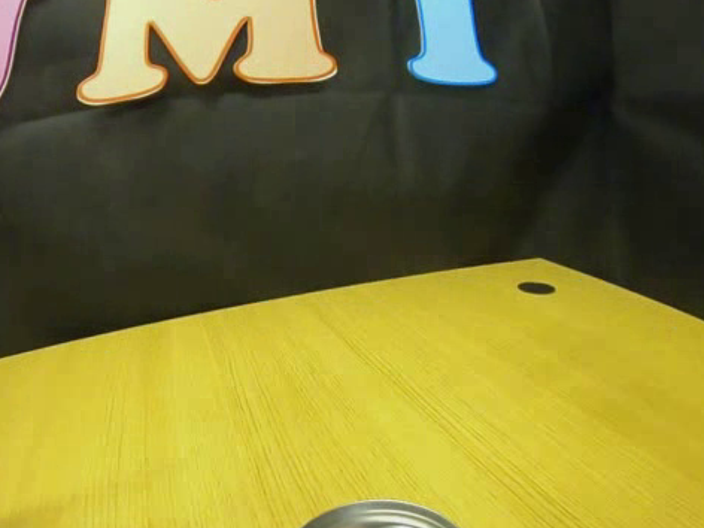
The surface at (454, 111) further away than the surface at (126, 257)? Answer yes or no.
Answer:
Yes
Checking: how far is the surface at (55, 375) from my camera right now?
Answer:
Depth: 424 mm.
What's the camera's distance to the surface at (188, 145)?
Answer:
The depth is 554 mm.
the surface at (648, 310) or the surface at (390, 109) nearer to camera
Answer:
Pretty sure it's the surface at (648, 310).
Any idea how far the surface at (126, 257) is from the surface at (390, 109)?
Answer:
About 415 mm, straight-line.
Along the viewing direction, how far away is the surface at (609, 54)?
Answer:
Approximately 664 mm.
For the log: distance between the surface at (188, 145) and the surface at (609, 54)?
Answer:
Best guess: 691 mm.
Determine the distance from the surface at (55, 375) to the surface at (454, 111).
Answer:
They're about 656 mm apart.
